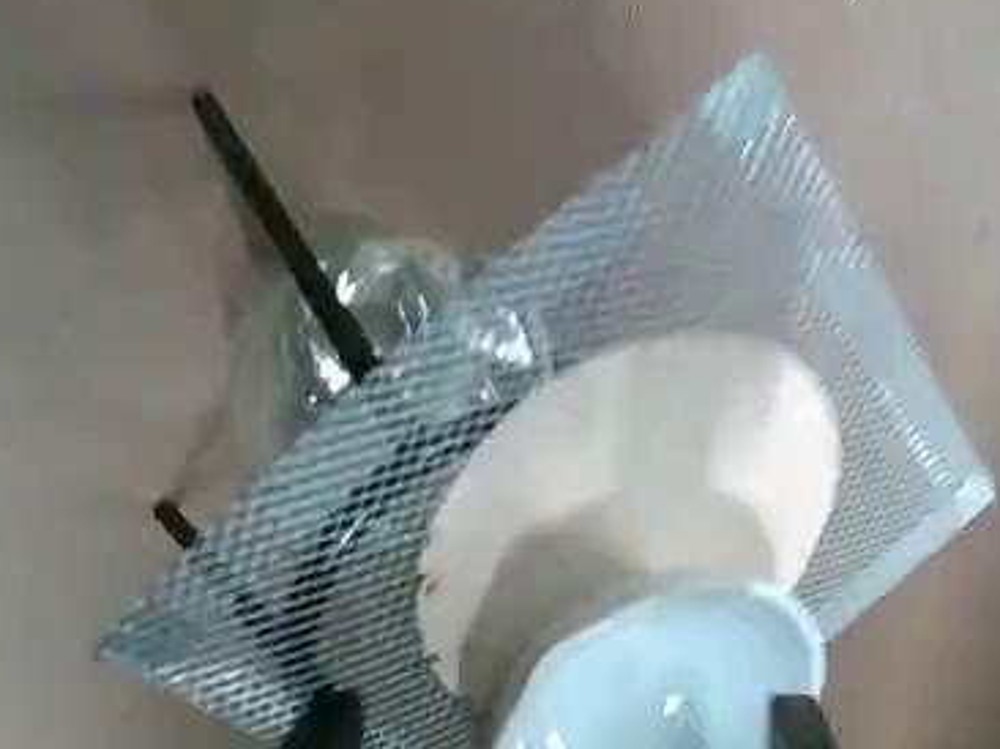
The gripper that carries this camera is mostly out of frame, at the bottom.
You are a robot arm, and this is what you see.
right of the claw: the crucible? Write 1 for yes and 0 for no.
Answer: 1
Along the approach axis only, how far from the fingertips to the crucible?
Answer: About 0.4 in
